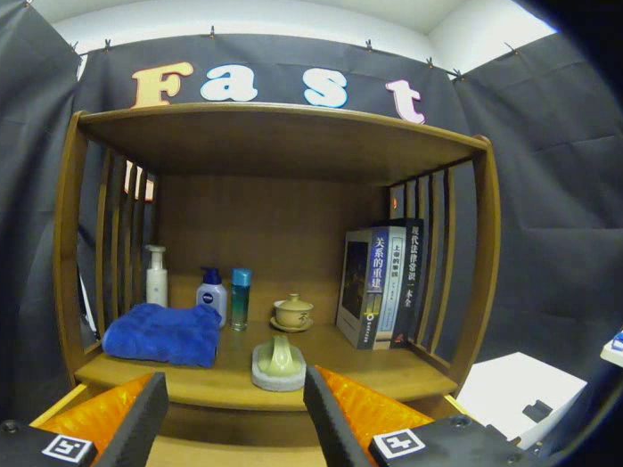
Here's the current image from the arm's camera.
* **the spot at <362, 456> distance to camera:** 63 mm.
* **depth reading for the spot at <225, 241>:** 644 mm.
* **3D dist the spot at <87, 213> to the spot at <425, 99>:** 1654 mm.
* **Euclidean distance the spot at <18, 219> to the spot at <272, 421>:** 1046 mm.
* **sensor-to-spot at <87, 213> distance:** 903 mm.
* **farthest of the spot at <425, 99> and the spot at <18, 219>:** The spot at <425, 99>.
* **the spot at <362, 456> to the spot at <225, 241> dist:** 623 mm.
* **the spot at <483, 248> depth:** 364 mm.
